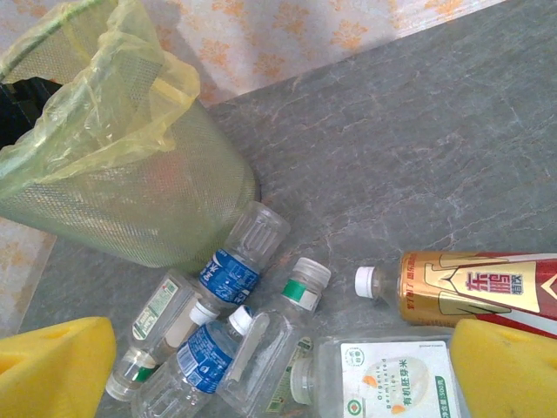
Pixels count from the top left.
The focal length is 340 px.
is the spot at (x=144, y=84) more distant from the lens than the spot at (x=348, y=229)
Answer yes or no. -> no
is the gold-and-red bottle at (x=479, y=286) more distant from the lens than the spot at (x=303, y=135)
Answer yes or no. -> no
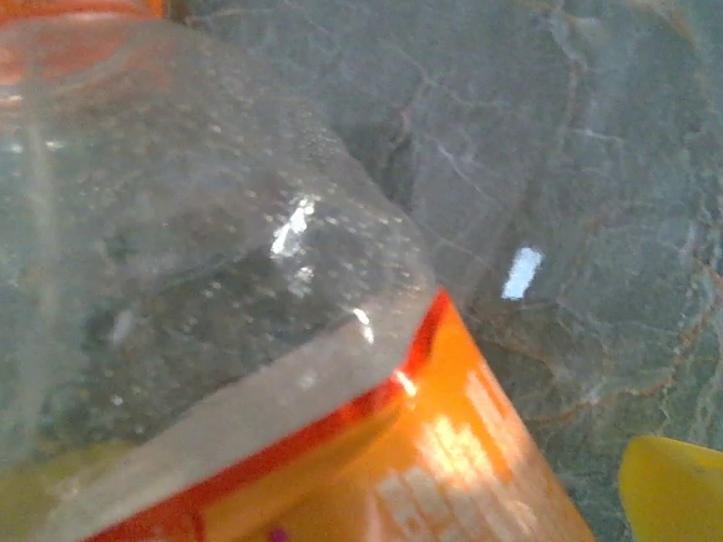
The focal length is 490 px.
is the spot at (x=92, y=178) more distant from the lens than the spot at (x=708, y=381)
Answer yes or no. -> no
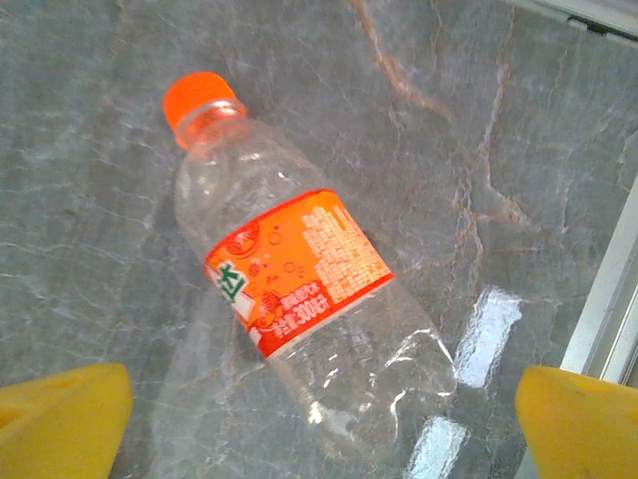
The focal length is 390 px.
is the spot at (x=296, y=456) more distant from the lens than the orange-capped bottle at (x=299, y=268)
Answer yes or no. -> yes
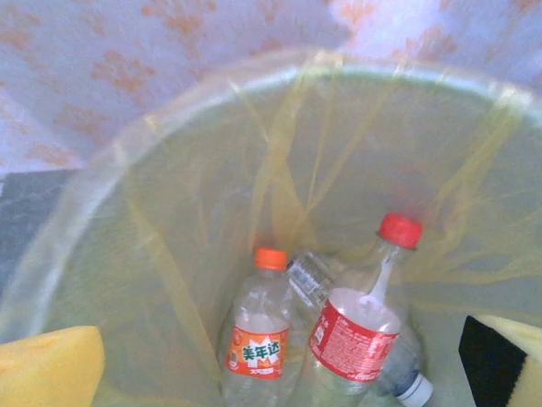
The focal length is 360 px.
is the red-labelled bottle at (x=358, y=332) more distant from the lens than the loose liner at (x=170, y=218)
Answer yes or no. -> yes
